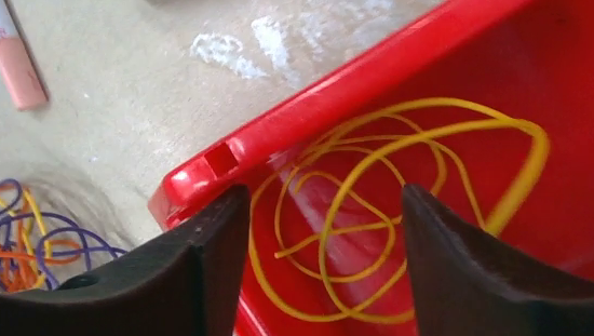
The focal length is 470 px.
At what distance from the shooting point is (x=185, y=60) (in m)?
0.20

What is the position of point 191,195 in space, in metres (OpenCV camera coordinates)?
(-0.027, 0.007, 0.123)

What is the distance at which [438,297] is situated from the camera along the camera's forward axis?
0.10 m

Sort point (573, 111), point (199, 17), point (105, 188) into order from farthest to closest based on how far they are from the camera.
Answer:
point (105, 188) → point (199, 17) → point (573, 111)

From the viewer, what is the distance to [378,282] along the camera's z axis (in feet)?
0.65

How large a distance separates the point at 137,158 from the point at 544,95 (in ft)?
0.56

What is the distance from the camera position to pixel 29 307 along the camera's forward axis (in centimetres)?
4.6

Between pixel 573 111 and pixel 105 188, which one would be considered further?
pixel 105 188

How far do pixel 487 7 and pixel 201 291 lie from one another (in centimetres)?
8.5

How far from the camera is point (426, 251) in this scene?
0.11m

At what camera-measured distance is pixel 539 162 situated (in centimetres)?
16.7

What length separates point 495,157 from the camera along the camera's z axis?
178mm

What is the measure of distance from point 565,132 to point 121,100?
0.599ft

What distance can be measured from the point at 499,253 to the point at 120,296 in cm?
6.6

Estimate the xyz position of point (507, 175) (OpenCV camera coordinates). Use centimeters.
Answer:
(8.3, 0.3, 17.9)

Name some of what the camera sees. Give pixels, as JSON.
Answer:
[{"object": "single yellow cable", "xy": [388, 223]}]

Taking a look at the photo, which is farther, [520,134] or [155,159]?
[155,159]

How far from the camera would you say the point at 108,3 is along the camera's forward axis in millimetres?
200
